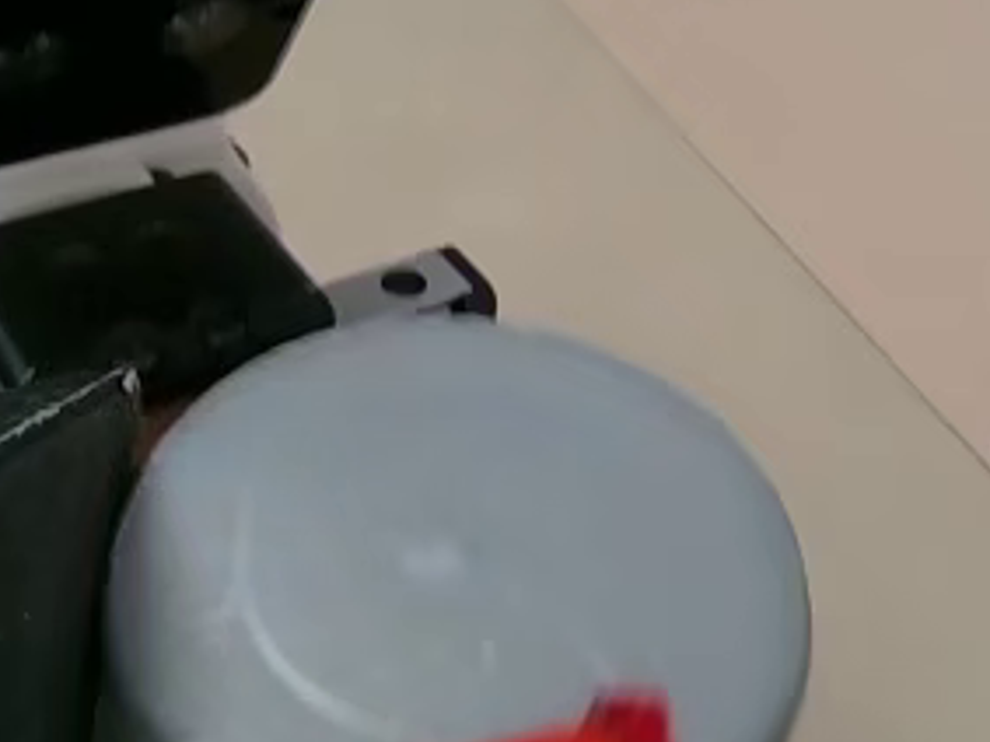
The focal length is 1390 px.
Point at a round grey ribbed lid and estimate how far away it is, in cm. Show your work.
Position in the image: (418, 540)
Edge pixels: (110, 652), (806, 652)
Span in the image = 806 - 110 = 696 px
Actual span ~ 4.4 cm
Distance = focal length * actual span / span in the image = 1390 * 4.4 / 696 = 8.8 cm
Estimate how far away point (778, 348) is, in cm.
41.1
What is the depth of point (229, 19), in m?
0.14
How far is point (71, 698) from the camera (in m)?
0.08
